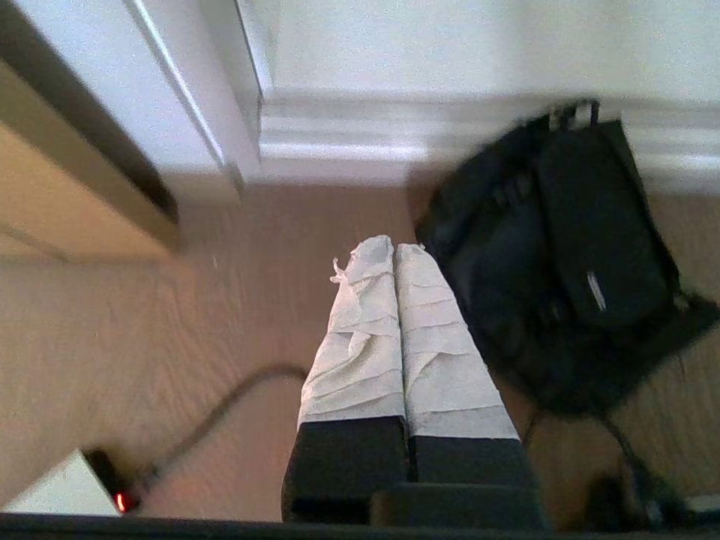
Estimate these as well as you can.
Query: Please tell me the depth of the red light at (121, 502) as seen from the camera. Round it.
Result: In camera coordinates, the red light at (121, 502) has a depth of 57 cm.
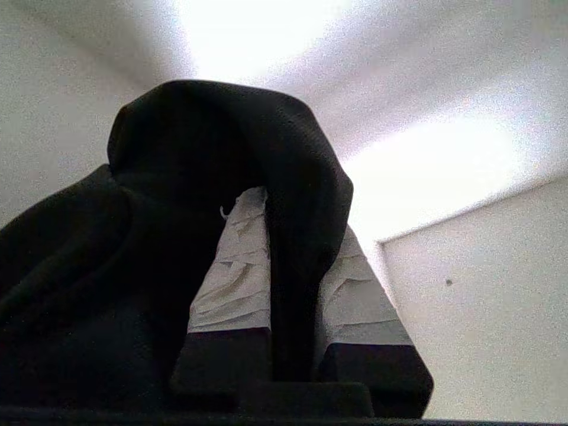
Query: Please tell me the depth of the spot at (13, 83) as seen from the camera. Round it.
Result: In camera coordinates, the spot at (13, 83) has a depth of 26 cm.
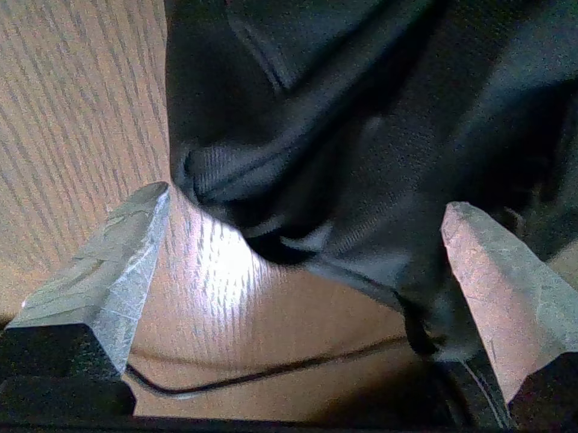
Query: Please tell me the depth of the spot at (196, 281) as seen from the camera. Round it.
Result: In camera coordinates, the spot at (196, 281) has a depth of 25 cm.
